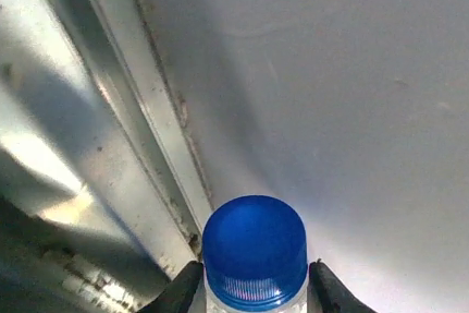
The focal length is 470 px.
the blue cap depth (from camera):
0.124 m
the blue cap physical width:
0.028 m
